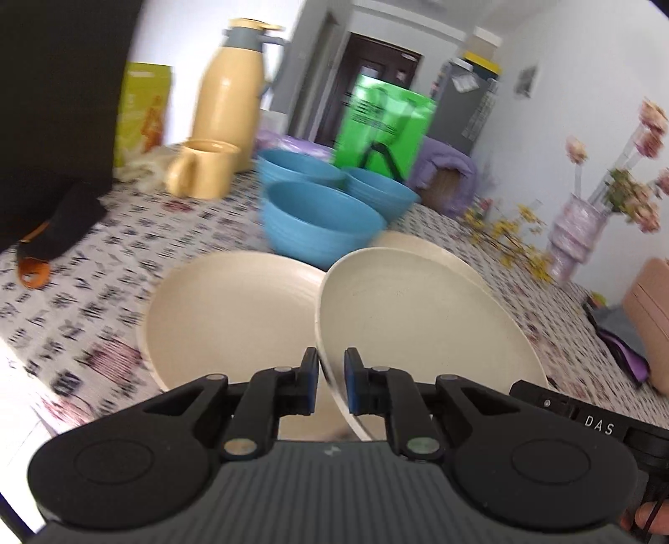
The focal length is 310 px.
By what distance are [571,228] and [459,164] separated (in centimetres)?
71.5

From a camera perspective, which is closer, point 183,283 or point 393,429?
point 393,429

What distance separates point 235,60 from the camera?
45.5cm

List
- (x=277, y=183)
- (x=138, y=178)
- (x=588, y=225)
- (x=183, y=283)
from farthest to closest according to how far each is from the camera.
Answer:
(x=588, y=225), (x=138, y=178), (x=277, y=183), (x=183, y=283)

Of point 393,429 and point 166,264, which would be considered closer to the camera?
point 393,429

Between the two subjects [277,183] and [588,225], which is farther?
[588,225]

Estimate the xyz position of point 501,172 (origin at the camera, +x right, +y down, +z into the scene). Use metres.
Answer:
(1.297, -0.816, 2.057)

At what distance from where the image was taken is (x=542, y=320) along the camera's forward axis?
483mm

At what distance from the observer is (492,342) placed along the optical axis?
0.745 ft

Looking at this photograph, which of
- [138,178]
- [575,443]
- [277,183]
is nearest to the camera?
[575,443]

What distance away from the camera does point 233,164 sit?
45.4 cm

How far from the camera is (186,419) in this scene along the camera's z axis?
64 mm

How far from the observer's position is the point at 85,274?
9.37 inches

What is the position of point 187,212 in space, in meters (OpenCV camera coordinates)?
(-0.205, -0.093, 0.399)

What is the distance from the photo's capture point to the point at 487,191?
2237 mm

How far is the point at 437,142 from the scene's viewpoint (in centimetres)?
128.4

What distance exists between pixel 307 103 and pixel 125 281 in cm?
434.3

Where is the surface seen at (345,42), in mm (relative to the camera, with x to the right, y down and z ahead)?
(189, -3777, 3947)

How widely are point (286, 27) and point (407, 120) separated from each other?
2.542 metres

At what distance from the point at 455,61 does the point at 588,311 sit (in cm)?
304.1

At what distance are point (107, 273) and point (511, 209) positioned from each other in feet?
6.986

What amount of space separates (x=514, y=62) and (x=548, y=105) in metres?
1.178

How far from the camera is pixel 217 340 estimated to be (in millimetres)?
238
